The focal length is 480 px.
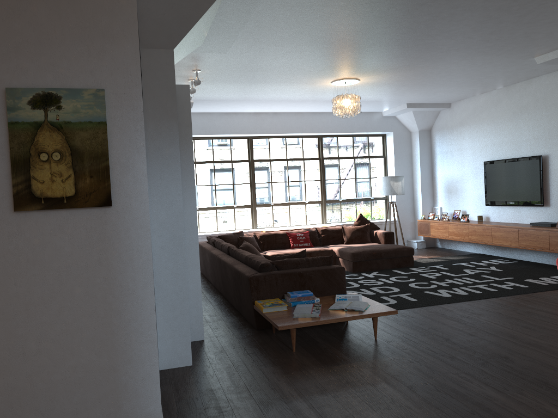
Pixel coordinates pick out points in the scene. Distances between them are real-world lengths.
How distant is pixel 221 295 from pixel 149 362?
4.02 m

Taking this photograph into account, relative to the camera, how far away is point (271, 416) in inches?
116

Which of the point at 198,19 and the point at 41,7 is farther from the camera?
the point at 198,19

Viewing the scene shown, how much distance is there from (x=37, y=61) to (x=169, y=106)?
4.84 feet

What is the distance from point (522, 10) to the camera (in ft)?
15.3

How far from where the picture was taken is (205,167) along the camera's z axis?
32.0 feet

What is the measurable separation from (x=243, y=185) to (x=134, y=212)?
746cm

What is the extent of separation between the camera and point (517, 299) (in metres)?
5.52

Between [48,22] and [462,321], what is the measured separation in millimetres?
4300

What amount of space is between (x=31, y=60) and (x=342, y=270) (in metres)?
3.55

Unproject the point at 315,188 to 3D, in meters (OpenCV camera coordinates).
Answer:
(0.79, -0.45, 10.44)

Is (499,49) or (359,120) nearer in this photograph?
(499,49)

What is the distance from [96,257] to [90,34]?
3.76 ft

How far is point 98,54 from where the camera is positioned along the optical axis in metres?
2.48

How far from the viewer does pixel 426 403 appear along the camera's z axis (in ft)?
9.89

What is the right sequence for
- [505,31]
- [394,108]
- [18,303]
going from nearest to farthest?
[18,303]
[505,31]
[394,108]

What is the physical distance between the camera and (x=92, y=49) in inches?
97.2

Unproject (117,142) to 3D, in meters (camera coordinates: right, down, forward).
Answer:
(-0.84, -0.34, 2.51)

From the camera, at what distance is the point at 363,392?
127 inches

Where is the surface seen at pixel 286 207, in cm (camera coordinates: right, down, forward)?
(17, -4, 1030)

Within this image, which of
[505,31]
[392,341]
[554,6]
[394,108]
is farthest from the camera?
[394,108]

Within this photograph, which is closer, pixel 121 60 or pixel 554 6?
pixel 121 60

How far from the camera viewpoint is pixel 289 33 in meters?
4.96
